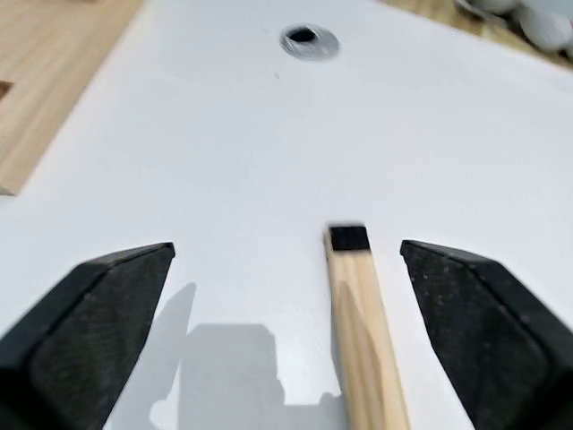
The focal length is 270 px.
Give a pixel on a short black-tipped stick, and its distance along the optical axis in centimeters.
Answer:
(358, 313), 14.1 centimeters

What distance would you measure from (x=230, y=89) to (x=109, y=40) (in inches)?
4.11

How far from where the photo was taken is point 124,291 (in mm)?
71

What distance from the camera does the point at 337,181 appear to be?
187 millimetres

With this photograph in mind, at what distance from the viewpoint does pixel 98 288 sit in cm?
6.2

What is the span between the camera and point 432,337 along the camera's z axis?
0.081m

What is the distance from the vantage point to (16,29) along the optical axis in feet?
0.618

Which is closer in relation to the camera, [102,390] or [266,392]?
[102,390]

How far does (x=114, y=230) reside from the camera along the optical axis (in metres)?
0.155

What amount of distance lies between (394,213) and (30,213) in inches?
8.58

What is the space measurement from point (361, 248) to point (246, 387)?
0.093m

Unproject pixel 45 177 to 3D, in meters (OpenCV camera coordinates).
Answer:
(-0.146, -0.032, 0.165)

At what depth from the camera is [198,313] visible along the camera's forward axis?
140 millimetres

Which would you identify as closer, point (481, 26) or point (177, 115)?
point (177, 115)

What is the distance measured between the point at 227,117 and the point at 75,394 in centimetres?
18.9

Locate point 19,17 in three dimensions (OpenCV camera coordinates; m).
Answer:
(-0.201, -0.161, 0.195)

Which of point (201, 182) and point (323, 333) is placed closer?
point (323, 333)

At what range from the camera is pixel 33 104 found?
0.161m
